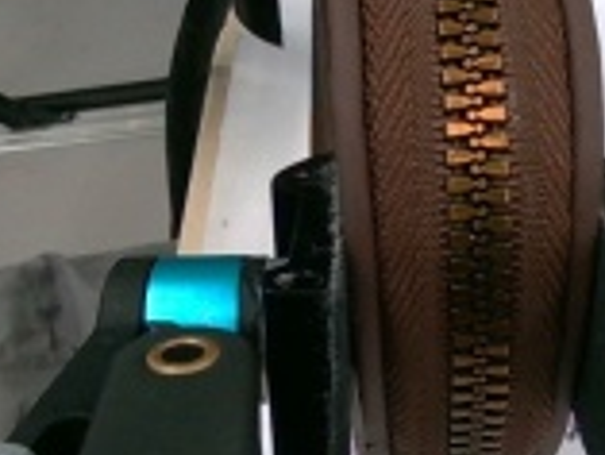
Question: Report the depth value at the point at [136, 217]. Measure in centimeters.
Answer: Roughly 139.0 centimeters from the viewpoint.

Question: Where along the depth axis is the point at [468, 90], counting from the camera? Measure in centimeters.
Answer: Depth: 8.9 centimeters.

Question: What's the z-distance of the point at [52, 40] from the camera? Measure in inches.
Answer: Close to 76.5 inches.

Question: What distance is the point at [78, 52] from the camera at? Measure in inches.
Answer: Roughly 73.8 inches from the viewpoint.

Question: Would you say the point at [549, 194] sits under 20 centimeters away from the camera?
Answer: yep

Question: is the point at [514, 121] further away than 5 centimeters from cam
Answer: yep

